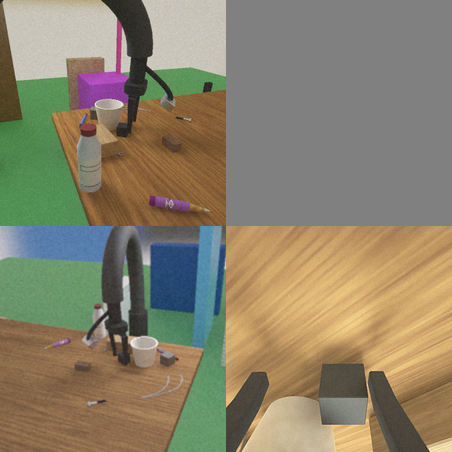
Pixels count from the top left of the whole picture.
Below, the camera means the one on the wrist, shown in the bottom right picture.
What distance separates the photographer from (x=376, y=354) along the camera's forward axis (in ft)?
0.455

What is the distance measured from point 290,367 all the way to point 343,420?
57 millimetres

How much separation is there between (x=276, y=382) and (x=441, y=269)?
0.146m

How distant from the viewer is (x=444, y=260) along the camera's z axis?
101mm

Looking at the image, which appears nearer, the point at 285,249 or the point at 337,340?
the point at 285,249

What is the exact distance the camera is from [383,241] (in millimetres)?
95

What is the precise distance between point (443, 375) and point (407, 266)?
0.098 meters

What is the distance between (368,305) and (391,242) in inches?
1.44

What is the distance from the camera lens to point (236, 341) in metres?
0.133

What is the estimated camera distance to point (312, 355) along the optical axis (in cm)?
14.0

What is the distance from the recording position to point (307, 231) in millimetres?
93

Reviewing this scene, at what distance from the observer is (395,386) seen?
0.523 feet

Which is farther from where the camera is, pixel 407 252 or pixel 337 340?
pixel 337 340

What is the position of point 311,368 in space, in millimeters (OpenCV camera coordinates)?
(-22, 24, 148)

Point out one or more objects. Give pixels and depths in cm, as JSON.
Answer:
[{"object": "cube", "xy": [343, 394], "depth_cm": 12.0}, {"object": "block", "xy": [447, 416], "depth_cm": 13.8}]

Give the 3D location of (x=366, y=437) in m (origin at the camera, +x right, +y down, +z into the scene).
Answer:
(0.032, 0.112, 0.209)

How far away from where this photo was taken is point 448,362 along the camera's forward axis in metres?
0.143
